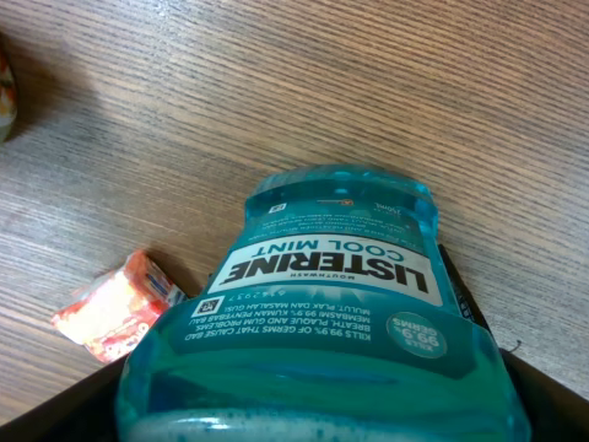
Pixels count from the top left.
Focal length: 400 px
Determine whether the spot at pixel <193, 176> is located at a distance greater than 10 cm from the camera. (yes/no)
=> yes
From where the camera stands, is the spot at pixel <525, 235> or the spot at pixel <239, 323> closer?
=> the spot at pixel <239, 323>
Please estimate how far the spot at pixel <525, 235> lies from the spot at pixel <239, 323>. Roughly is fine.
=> 16 cm
